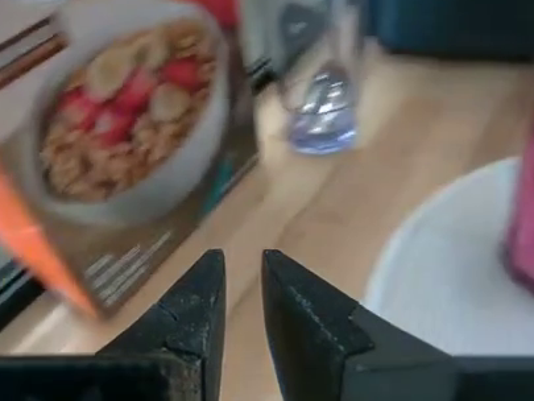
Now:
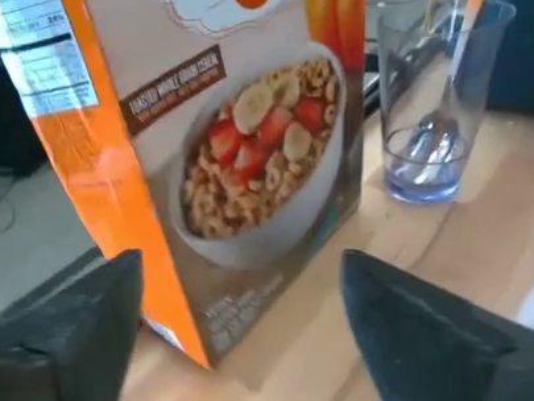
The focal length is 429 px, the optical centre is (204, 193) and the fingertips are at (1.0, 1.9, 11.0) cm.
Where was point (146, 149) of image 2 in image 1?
out of view
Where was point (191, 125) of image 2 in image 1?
[36, 97]
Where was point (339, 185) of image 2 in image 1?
[228, 140]
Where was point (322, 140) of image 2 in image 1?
[200, 98]
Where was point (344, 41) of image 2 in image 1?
out of view
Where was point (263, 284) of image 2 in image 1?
[149, 239]
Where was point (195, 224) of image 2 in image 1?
[59, 191]
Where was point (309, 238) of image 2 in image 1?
[199, 193]
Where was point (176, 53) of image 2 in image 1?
[8, 25]
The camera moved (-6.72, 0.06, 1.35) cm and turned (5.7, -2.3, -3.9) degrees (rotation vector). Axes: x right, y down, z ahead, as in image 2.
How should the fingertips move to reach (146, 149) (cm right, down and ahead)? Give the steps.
In image 1: out of view, so can't triangulate
Depth by eye: about 19.5 cm
Right of the camera = (x - centre x) * depth / focal length = (146 - 204) * 19.5 / 429 = -2.6 cm
Down from the camera = (y - centre y) * depth / focal length = (149 - 193) * 19.5 / 429 = -2.0 cm
From the fingertips = (right, down, depth) - fingertips = (-2.6, -2.0, 19.5) - (1.0, 1.9, 11.0) = (-3.6, -3.9, 8.5) cm
Between the fingers? no
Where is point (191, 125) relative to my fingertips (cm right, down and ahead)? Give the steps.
In image 1: (36, 97)
Lens distortion: small
Corrected for the turn = (36, 97) rotated by (-5.7, 2.3, 3.9) degrees = (64, 132)
Disparity in x = 64 - 191 = -127 px
Pixels from centre = 64 - 204 = -140 px
Depth = (focal length * move right - pixels from centre * move ahead) / disparity = (429 * (-6.72) - (-140) * 1.35) / (-127) = (-2882.88 - (-189)) / (-127) = -2693.88 / (-127) = 21.2 cm
Right of the camera = (x - centre x) * depth / focal length = (191 - 204) * 21.2 / 429 = -0.6 cm
Down from the camera = (y - centre y) * depth / focal length = (125 - 193) * 21.2 / 429 = -3.4 cm
From the fingertips = (right, down, depth) - fingertips = (-0.6, -3.4, 21.2) - (1.0, 1.9, 11.0) = (-1.6, -5.3, 10.2) cm
Between the fingers? no
